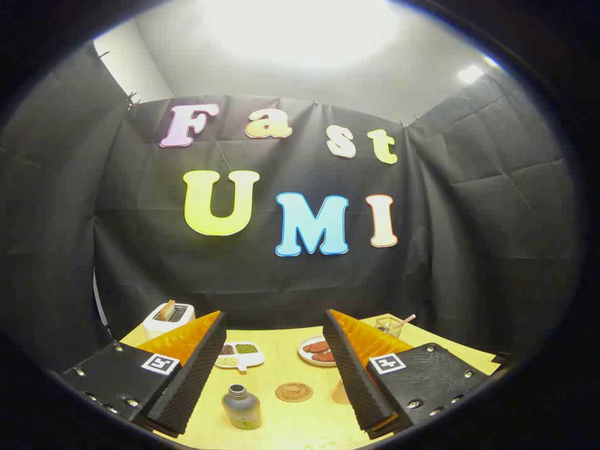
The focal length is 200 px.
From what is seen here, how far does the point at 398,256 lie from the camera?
3.198 feet

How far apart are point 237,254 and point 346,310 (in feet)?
1.85

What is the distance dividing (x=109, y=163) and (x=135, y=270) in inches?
23.75

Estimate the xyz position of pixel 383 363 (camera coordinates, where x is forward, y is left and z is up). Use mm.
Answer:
(64, -40, -68)

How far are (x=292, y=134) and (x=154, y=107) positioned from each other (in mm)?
792

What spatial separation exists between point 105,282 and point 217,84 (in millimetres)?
1343

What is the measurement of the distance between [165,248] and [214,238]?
0.20 meters

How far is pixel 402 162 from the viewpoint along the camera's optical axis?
3.632 ft

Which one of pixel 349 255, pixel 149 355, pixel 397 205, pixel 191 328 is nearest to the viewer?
pixel 149 355

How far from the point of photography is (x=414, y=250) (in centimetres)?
100.1

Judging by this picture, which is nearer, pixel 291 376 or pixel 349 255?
pixel 291 376

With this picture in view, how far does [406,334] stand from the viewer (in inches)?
23.64

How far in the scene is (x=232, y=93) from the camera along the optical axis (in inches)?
34.54

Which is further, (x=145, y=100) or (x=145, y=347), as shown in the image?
(x=145, y=100)

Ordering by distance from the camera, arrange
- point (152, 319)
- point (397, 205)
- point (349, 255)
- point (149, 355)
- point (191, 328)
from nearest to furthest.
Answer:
point (149, 355) < point (191, 328) < point (152, 319) < point (349, 255) < point (397, 205)

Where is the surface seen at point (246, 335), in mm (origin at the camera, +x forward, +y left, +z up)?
(637, 187, -469)

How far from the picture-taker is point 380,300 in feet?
2.97

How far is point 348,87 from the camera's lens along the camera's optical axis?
1134 mm

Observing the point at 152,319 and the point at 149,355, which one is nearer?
the point at 149,355

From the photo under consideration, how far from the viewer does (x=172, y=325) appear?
14.95 inches

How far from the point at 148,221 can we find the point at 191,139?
469mm

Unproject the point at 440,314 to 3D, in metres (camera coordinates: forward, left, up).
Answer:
(0.749, -0.730, -0.495)

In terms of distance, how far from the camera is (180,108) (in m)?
0.76
